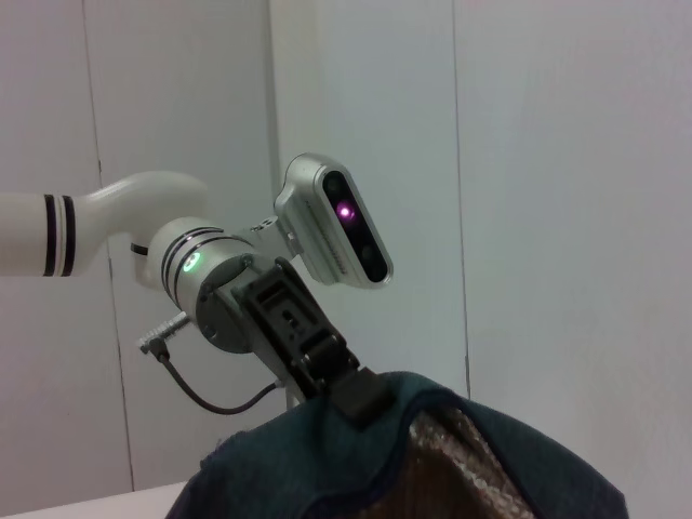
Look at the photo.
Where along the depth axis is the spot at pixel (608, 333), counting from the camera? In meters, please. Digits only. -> 0.55
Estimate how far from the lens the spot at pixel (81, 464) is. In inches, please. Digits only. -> 55
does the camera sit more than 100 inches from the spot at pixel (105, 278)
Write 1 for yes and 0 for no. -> 0
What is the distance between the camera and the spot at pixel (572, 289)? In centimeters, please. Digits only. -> 58
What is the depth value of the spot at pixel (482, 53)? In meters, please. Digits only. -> 0.66
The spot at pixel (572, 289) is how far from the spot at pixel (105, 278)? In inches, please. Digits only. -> 40
